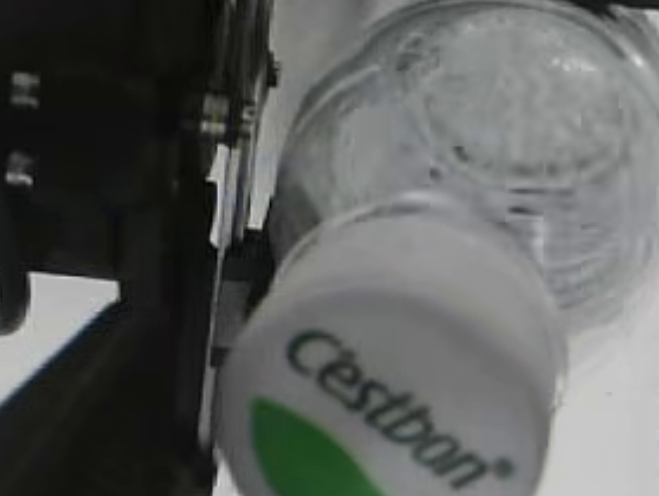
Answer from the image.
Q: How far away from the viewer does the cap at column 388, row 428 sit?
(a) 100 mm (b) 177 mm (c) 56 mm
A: (a) 100 mm
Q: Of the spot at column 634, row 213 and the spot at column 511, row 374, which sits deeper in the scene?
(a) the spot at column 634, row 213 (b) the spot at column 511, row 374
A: (a) the spot at column 634, row 213
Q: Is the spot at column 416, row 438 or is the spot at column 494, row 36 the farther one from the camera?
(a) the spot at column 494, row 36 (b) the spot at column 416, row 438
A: (a) the spot at column 494, row 36
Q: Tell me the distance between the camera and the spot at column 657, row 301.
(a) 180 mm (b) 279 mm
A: (b) 279 mm
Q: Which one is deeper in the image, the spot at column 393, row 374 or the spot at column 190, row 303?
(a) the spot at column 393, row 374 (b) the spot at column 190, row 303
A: (b) the spot at column 190, row 303
